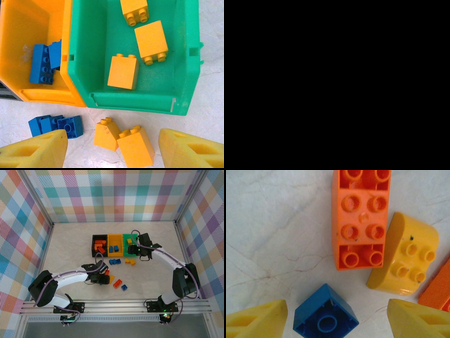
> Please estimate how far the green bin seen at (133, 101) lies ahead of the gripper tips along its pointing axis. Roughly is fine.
6 centimetres
